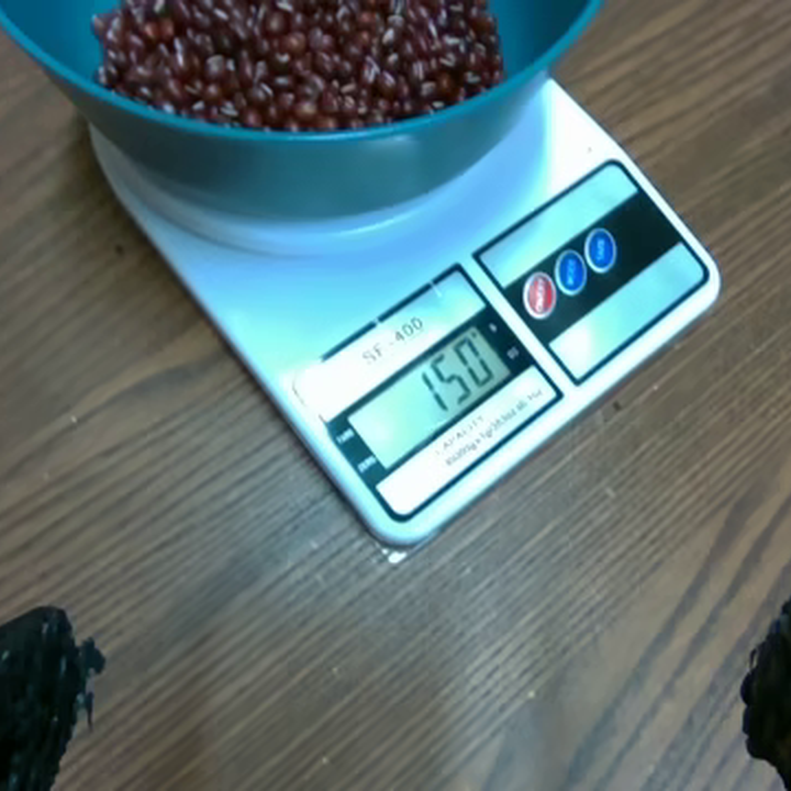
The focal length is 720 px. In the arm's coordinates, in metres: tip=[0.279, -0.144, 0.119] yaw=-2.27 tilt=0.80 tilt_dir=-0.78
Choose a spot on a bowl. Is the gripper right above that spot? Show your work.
Bowl: at (249, 172)
Where the gripper would land: (393, 651)
Gap right in the picture ≈ -0.040 m
Gap up in the picture ≈ 0.105 m
Picture right, in the arm's axes = (cos(yaw), sin(yaw)) = (cos(-2.27), sin(-2.27)) = (-0.644, -0.765)
Picture up, in the arm's axes = (-sin(yaw), cos(yaw)) = (0.765, -0.644)
Move = gap right × picture right + gap up × picture up = -0.040 × (-0.644, -0.765) + 0.105 × (0.765, -0.644) = (0.106, -0.037) m
Goal = tip + move = (0.279, -0.144) + (0.106, -0.037) = (0.385, -0.181) m
Length of the move = √(0.106² + (-0.037)²) = 0.112 m
Lined up (within 0.02 m)? 0.112 ≥ 0.02, so no
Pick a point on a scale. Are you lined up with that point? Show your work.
Scale: at (436, 321)
Where the gripper would land: (393, 651)
Gap right in the picture ≈ 0.011 m
Gap up in the picture ≈ 0.099 m
Picture right, in the arm's axes = (cos(yaw), sin(yaw)) = (cos(-2.27), sin(-2.27)) = (-0.644, -0.765)
Picture up, in the arm's axes = (-sin(yaw), cos(yaw)) = (0.765, -0.644)
Move = gap right × picture right + gap up × picture up = 0.011 × (-0.644, -0.765) + 0.099 × (0.765, -0.644) = (0.069, -0.072) m
Goal = tip + move = (0.279, -0.144) + (0.069, -0.072) = (0.348, -0.216) m
Length of the move = √(0.069² + (-0.072)²) = 0.100 m
Lined up (within 0.02 m)? 0.100 ≥ 0.02, so no
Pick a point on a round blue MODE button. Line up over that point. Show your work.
Round blue MODE button: at (600, 251)
Where the gripper would land: (393, 651)
Gap right in the picture ≈ 0.067 m
Gap up in the picture ≈ 0.129 m
Picture right, in the arm's axes = (cos(yaw), sin(yaw)) = (cos(-2.27), sin(-2.27)) = (-0.644, -0.765)
Picture up, in the arm's axes = (-sin(yaw), cos(yaw)) = (0.765, -0.644)
Move = gap right × picture right + gap up × picture up = 0.067 × (-0.644, -0.765) + 0.129 × (0.765, -0.644) = (0.056, -0.134) m
Goal = tip + move = (0.279, -0.144) + (0.056, -0.134) = (0.335, -0.278) m
Length of the move = √(0.056² + (-0.134)²) = 0.145 m
Already lined up (within 0.02 m)? 0.145 ≥ 0.02, so no
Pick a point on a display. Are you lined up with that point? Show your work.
Display: at (455, 376)
Where the gripper would land: (393, 651)
Gap right in the picture ≈ 0.017 m
Gap up in the picture ≈ 0.082 m
Picture right, in the arm's axes = (cos(yaw), sin(yaw)) = (cos(-2.27), sin(-2.27)) = (-0.644, -0.765)
Picture up, in the arm's axes = (-sin(yaw), cos(yaw)) = (0.765, -0.644)
Move = gap right × picture right + gap up × picture up = 0.017 × (-0.644, -0.765) + 0.082 × (0.765, -0.644) = (0.052, -0.066) m
Goal = tip + move = (0.279, -0.144) + (0.052, -0.066) = (0.331, -0.210) m
Length of the move = √(0.052² + (-0.066)²) = 0.084 m
Lined up (within 0.02 m)? 0.084 ≥ 0.02, so no
